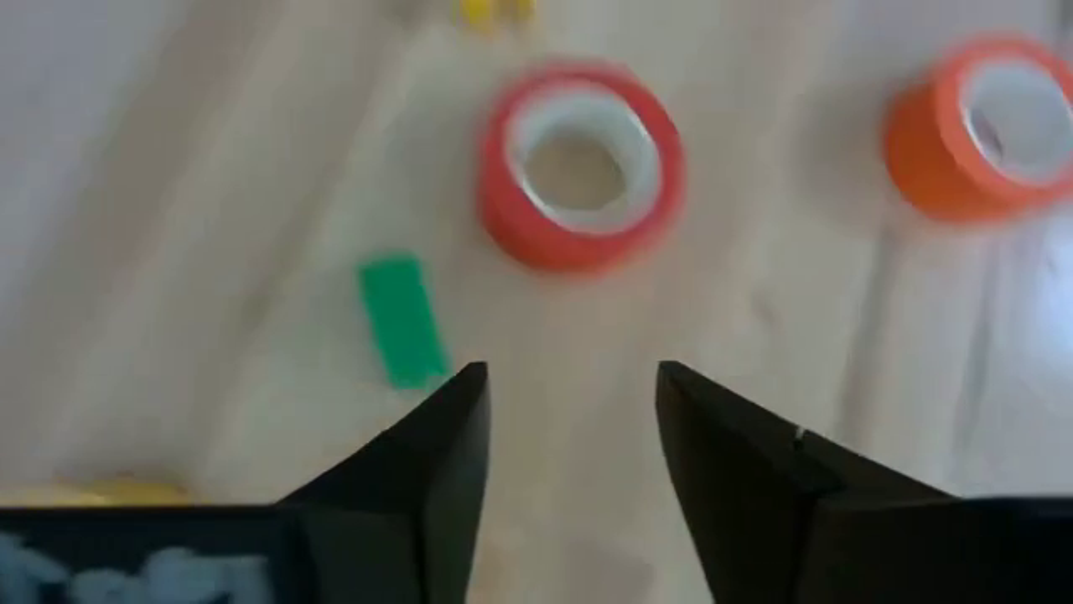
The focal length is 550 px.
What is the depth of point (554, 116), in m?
0.170
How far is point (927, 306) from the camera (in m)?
0.190
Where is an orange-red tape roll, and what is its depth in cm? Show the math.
Location: (587, 98)
Edge pixels: (580, 62), (580, 270)
Span in pixels = 270 - 62 = 208 px
Actual span ~ 6.3 cm
Depth = focal length * actual span / span in pixels = 550 * 6.3 / 208 = 16.7 cm
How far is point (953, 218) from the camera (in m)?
0.193
